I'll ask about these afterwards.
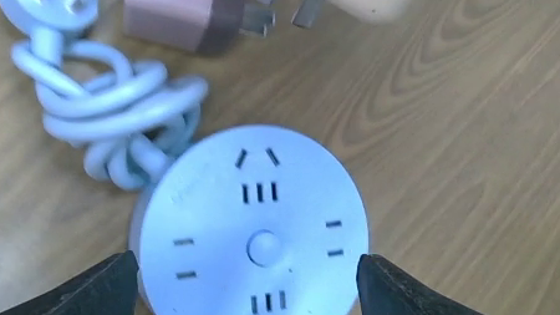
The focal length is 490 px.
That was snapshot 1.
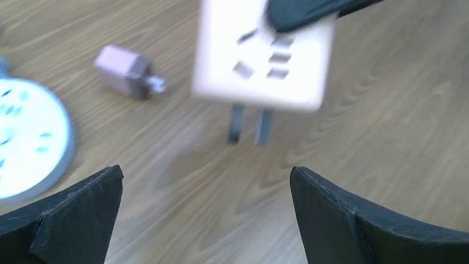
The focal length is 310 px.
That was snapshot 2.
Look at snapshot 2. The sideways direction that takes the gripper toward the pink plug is left.
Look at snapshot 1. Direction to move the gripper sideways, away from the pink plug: right.
